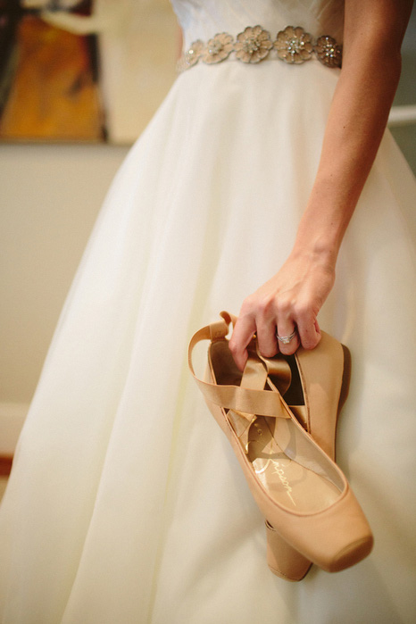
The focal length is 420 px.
depth to the pair of pointe shoes: 377 mm.
depth to the spot at pixel <41, 461>: 406 mm.
depth to the crossed ribbon strap at <249, 385>: 391 mm.
depth to the beaded belt at <263, 47>: 483 mm.
depth to the spot at pixel <369, 305>: 382 mm.
depth to the spot at pixel <394, 456>: 331 mm.
straight-line distance the crossed ribbon strap at <249, 385> to the beaded belt at <263, 47>: 387 mm.
the spot at pixel <367, 95> camera depth: 395 mm.
